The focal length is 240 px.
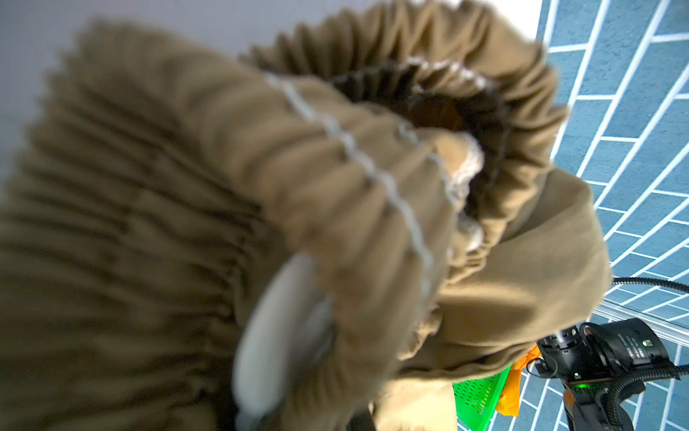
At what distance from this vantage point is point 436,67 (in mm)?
53

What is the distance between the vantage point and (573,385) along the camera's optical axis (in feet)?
1.05

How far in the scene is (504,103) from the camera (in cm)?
5.8

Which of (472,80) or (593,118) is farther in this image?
(593,118)

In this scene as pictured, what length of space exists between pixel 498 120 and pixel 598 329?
0.43 m

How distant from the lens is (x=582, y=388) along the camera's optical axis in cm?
31.4

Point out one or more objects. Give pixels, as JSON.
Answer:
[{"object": "waistband", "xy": [336, 168]}]

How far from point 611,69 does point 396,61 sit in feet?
1.29

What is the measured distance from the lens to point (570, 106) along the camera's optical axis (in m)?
0.32

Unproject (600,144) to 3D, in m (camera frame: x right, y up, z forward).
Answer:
(0.374, 0.117, 0.341)

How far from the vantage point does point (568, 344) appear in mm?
325

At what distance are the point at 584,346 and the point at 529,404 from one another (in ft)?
1.63

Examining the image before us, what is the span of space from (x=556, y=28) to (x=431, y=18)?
1.164 feet

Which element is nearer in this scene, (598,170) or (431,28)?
(431,28)

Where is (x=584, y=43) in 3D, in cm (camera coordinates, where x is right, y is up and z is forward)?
(27.2, 19.5, 26.6)

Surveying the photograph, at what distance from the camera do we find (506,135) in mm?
62

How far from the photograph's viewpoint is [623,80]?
275mm

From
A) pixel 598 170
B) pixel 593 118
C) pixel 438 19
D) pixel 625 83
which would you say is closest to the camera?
pixel 438 19
